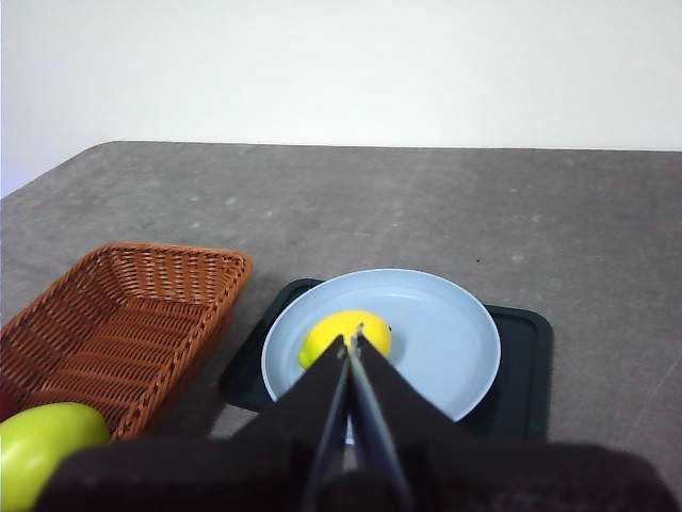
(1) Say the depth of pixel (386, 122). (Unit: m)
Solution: It's 0.776 m away.
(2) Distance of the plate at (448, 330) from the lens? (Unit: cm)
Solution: Close to 43.6 cm.
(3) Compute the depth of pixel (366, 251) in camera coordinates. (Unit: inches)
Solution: It's roughly 22.5 in from the lens.
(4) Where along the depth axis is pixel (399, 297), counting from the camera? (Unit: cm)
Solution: It's roughly 47.7 cm from the lens.
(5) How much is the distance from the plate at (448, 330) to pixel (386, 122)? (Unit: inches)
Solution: My estimate is 17.5 in.
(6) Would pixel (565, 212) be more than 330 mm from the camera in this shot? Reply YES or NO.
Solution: YES
